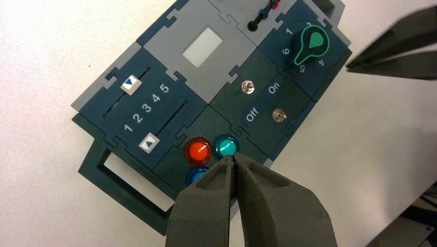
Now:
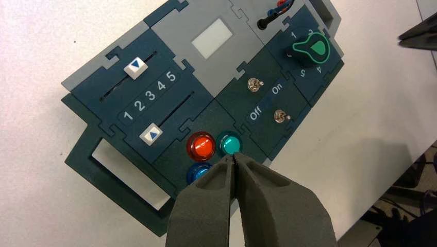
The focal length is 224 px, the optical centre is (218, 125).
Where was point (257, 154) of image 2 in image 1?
[256, 154]
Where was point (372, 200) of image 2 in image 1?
[412, 197]
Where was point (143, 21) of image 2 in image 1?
[136, 42]
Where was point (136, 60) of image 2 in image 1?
[129, 78]
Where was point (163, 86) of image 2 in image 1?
[158, 98]
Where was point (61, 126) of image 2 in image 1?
[83, 140]
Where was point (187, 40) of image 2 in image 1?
[177, 52]
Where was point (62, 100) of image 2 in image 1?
[72, 119]
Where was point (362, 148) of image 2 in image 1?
[393, 140]
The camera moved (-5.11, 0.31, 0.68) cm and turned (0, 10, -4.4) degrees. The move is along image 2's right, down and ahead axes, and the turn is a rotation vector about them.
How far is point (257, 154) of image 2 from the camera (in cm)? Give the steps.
In image 1: (256, 154)
Lens distortion: small
With the camera's turn undone = (256, 154) rotated by (0, -10, 4.4) degrees = (214, 155)
Parallax in x = 214 - 257 = -43 px
Pixels from centre = 214 - 218 = -4 px
Depth = (focal length * move right - pixels from centre * move ahead) / parallax = (224 * (-5.11) - (-4) * 0.68) / (-43) = (-1144.64 - (-2.72)) / (-43) = -1141.92 / (-43) = 26.6 cm
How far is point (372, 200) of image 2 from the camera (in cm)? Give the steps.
In image 1: (412, 197)
Lens distortion: small
With the camera's turn undone = (412, 197) rotated by (0, -10, 4.4) degrees = (347, 200)
Parallax in x = 347 - 372 = -25 px
Pixels from centre = 347 - 218 = 129 px
Depth = (focal length * move right - pixels from centre * move ahead) / parallax = (224 * (-5.11) - 129 * 0.68) / (-25) = (-1144.64 - 87.72) / (-25) = -1232.36 / (-25) = 49.3 cm
